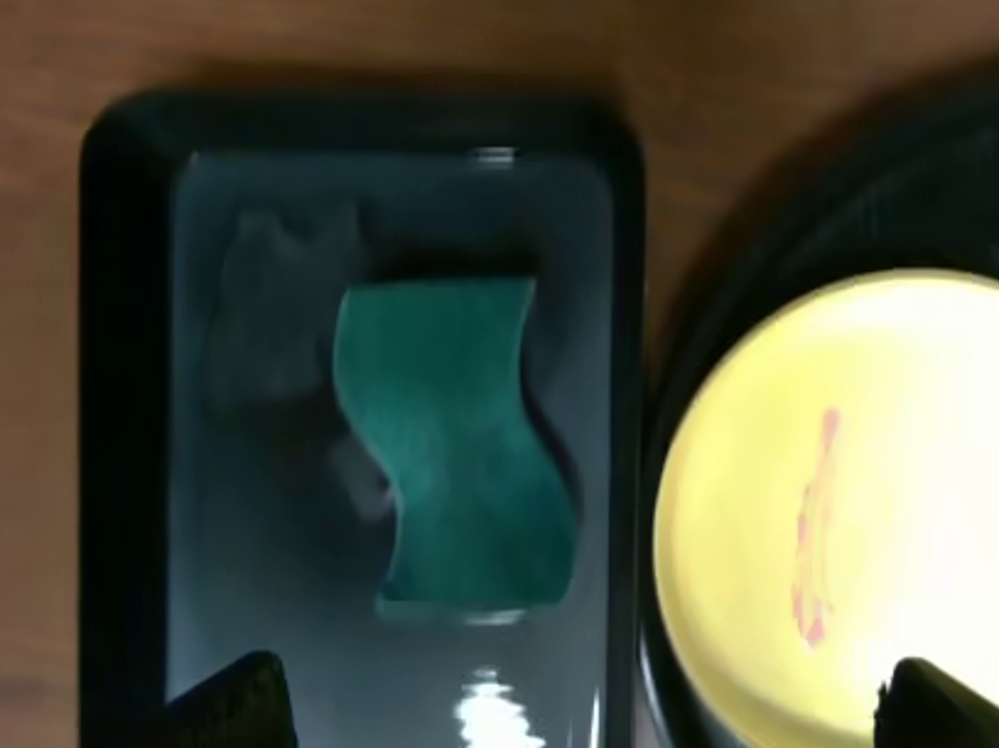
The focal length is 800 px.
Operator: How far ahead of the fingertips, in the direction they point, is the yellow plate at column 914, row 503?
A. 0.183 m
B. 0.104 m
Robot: A.
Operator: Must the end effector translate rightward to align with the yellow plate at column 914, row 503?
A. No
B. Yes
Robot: B.
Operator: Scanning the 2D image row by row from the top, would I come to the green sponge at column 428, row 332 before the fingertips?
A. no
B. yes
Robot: B.
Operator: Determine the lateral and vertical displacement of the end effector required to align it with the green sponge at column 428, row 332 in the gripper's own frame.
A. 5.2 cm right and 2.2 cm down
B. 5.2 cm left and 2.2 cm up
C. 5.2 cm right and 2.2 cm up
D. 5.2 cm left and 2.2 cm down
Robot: D.
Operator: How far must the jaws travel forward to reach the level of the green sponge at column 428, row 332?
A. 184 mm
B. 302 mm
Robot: A.
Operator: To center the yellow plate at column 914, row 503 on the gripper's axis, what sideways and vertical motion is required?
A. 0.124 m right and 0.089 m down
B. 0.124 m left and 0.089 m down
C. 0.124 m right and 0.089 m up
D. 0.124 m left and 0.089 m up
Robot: A.
